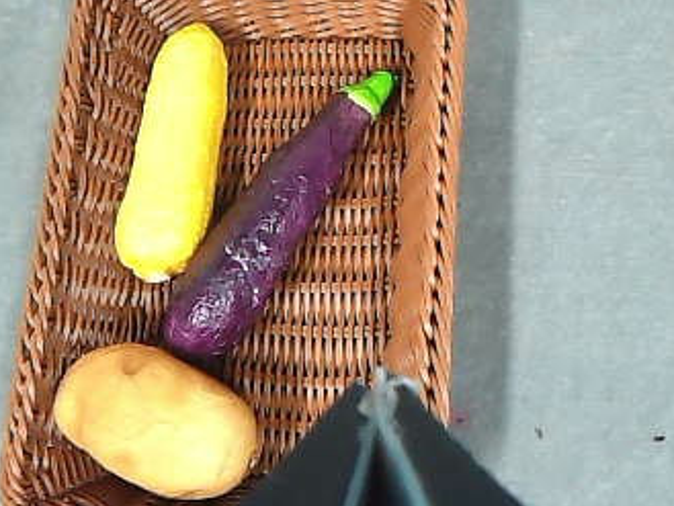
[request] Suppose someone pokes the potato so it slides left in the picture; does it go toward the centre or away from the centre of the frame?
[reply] away from the centre
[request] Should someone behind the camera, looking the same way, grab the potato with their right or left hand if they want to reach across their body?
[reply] right
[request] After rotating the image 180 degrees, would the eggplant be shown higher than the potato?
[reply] no
